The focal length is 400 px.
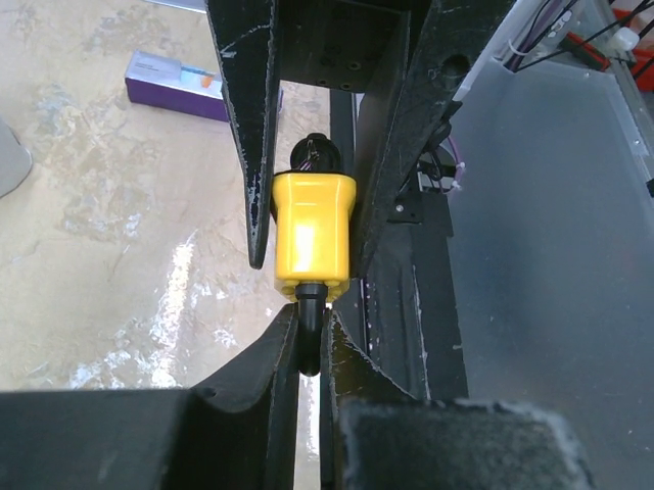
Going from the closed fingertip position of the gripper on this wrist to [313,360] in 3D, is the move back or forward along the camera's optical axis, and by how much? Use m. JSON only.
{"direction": "back", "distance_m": 0.057}

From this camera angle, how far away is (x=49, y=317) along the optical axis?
37.6cm

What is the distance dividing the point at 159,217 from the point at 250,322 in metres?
0.16

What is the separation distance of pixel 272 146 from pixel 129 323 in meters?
0.34

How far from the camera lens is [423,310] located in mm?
466

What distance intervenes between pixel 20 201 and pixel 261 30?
444 mm

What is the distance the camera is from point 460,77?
0.11 m

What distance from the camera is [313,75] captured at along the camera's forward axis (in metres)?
0.16

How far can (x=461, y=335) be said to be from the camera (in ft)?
1.52

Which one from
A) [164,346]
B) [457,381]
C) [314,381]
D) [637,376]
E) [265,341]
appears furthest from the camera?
[637,376]

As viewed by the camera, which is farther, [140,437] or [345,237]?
[345,237]

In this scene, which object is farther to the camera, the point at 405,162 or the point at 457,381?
the point at 457,381

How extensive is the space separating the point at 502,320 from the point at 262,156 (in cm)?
44.8

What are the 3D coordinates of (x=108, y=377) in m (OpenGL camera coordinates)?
(-0.209, -0.120, -0.367)

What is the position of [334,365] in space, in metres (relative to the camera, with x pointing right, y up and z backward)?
(0.000, -0.026, -0.089)

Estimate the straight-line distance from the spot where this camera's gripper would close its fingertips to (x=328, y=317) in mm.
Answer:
25

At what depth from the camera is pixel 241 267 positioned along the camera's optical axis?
443 millimetres

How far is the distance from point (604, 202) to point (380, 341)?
0.45 meters

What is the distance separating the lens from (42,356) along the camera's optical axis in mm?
361

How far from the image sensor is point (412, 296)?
473 millimetres

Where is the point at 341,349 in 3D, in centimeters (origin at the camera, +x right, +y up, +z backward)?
(0.2, -2.5, -9.8)

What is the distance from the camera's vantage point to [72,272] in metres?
0.40

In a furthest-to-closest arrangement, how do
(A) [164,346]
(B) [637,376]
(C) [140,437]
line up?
(B) [637,376], (A) [164,346], (C) [140,437]

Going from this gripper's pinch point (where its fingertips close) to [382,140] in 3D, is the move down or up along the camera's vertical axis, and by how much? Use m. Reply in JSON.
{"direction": "up", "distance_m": 0.057}

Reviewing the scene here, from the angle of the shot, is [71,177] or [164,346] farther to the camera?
[71,177]

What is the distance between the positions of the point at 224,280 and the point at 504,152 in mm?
462

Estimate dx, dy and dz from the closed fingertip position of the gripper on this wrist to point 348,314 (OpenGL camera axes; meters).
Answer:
(0.026, -0.051, -0.305)
